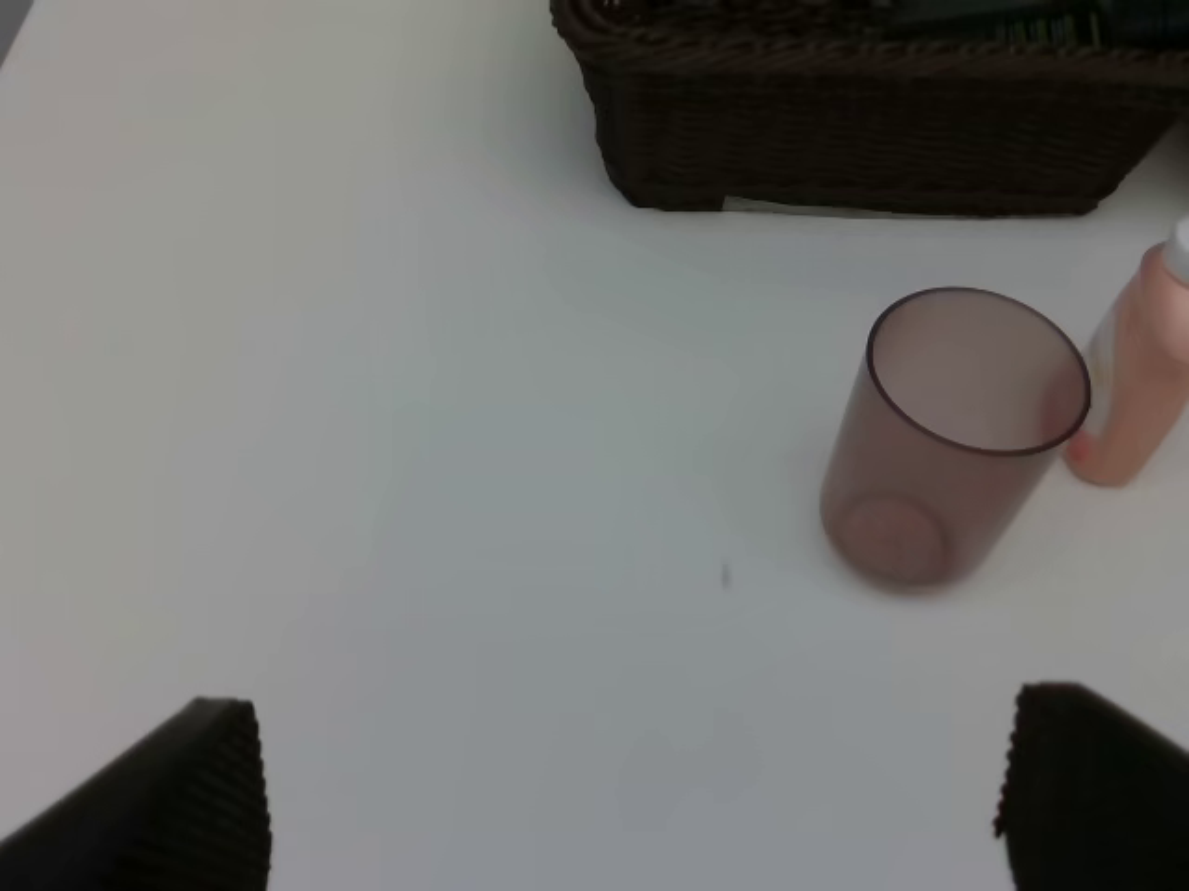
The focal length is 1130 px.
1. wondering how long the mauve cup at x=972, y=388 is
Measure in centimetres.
11.1 cm.
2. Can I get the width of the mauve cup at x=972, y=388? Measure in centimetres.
6.6 cm.
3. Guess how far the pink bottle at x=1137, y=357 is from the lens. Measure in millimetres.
426 mm.
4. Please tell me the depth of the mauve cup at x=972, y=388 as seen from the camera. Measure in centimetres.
41.1 cm.
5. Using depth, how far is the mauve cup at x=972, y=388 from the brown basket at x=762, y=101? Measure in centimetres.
16.1 cm.
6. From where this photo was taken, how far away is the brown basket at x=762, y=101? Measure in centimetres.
48.6 cm.
